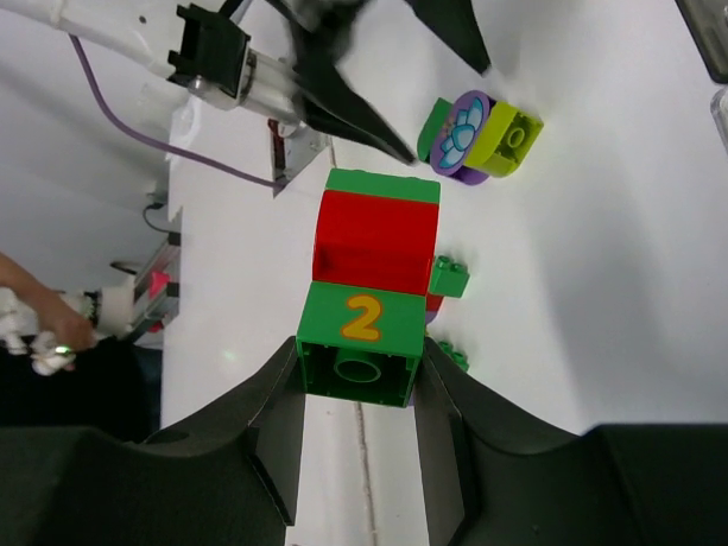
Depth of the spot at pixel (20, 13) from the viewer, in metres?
The spot at pixel (20, 13) sits about 0.419 metres away.
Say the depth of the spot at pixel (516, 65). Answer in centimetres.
Depth: 34.1 centimetres.
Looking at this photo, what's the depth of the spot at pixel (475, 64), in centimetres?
Roughly 30.3 centimetres from the viewpoint.
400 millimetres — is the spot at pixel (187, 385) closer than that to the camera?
no
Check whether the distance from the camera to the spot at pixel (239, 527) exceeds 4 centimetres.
yes
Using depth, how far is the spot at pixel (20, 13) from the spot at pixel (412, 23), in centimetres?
Straight line: 35.2 centimetres.
